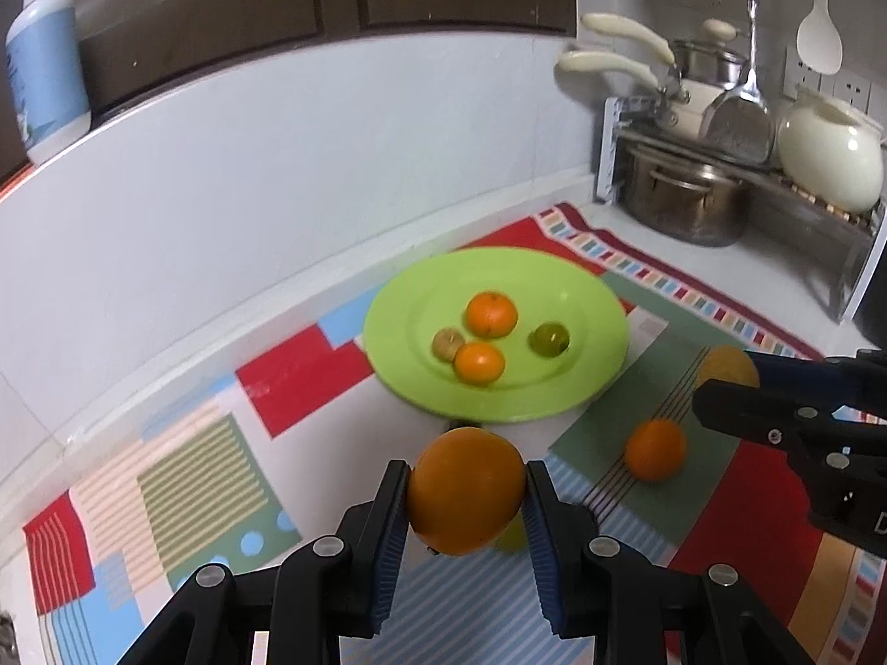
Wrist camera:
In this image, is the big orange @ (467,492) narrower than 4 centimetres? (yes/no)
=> Yes
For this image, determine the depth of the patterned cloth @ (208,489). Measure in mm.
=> 239 millimetres, roughly.
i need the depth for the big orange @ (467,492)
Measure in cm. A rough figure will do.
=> The big orange @ (467,492) sits about 10 centimetres away.
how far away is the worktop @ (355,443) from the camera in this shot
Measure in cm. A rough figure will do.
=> The camera is 27 centimetres from the worktop @ (355,443).
